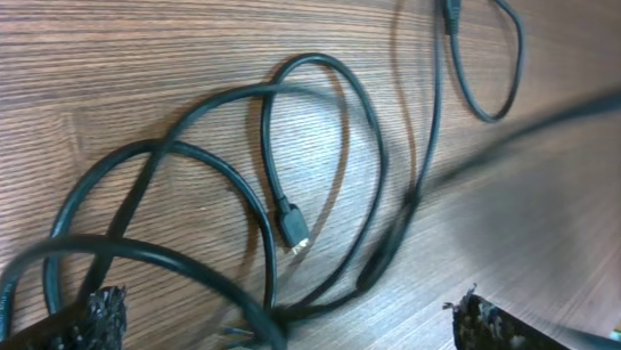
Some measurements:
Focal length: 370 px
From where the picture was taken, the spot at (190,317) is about 17.6 cm away.
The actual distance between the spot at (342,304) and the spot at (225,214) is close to 10.9 cm.
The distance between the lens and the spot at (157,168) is 16.4 cm.
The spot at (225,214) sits 18.6 cm from the camera.
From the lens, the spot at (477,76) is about 34.7 cm away.
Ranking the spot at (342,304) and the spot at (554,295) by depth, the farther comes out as the spot at (554,295).
